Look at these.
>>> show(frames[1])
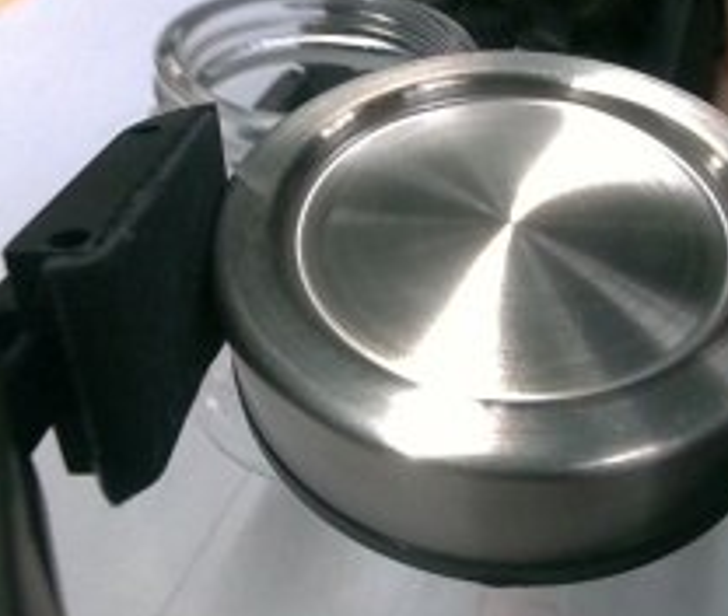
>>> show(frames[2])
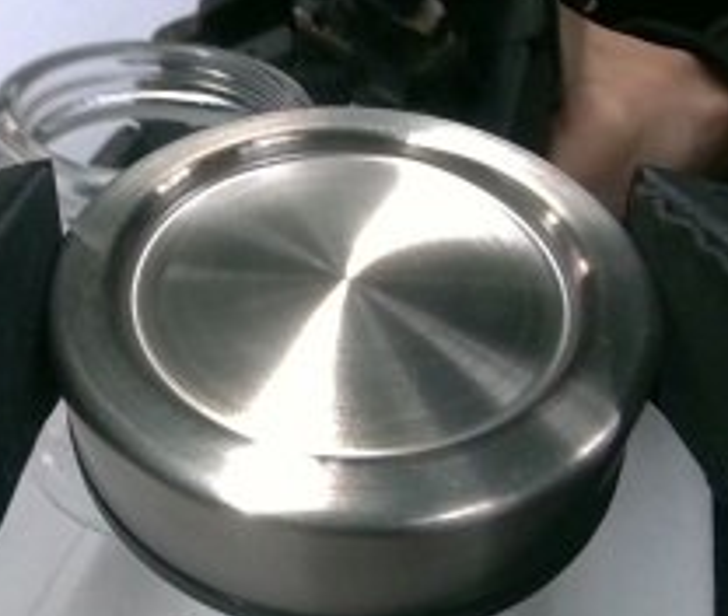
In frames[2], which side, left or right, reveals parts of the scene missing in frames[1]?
Right
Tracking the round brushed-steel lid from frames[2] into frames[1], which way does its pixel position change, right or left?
Right
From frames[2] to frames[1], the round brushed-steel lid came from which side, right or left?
Left
